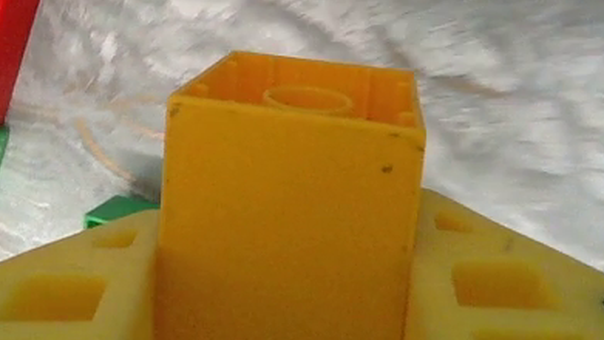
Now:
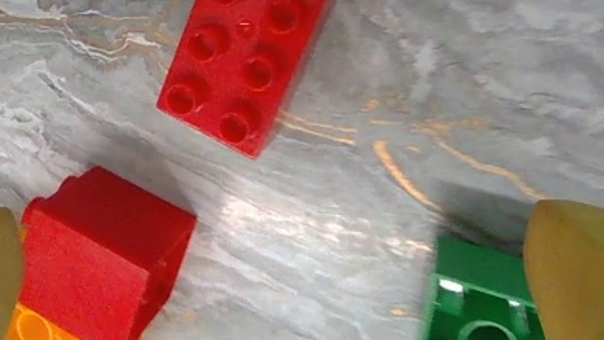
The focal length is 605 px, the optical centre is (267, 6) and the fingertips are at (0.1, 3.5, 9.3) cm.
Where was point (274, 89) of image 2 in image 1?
out of view
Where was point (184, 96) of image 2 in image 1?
out of view
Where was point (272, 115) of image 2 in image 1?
out of view
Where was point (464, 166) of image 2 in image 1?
[141, 135]
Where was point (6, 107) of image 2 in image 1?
out of view
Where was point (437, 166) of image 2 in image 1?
[121, 136]
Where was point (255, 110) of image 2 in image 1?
out of view
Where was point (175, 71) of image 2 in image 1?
out of view
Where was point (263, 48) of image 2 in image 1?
out of view
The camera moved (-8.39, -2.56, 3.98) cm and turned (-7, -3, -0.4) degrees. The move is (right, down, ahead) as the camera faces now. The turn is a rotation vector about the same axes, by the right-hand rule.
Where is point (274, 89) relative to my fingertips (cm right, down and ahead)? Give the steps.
In image 1: out of view, so can't triangulate
Depth by eye ~ 15.4 cm
Right of the camera = (x - centre x) * depth / focal length = (274 - 267) * 15.4 / 605 = 0.2 cm
Down from the camera = (y - centre y) * depth / focal length = (89 - 6) * 15.4 / 605 = 2.1 cm
From the fingertips = (right, down, depth) - fingertips = (0.2, 2.1, 15.4) - (0.1, 3.5, 9.3) = (0.1, -1.4, 6.1) cm
Between the fingers? no
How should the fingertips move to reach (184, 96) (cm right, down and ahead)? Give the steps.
In image 1: out of view, so can't triangulate
Depth by eye ~ 16.3 cm
Right of the camera = (x - centre x) * depth / focal length = (184 - 267) * 16.3 / 605 = -2.2 cm
Down from the camera = (y - centre y) * depth / focal length = (96 - 6) * 16.3 / 605 = 2.4 cm
From the fingertips = (right, down, depth) - fingertips = (-2.2, 2.4, 16.3) - (0.1, 3.5, 9.3) = (-2.3, -1.1, 7.0) cm
Between the fingers? no
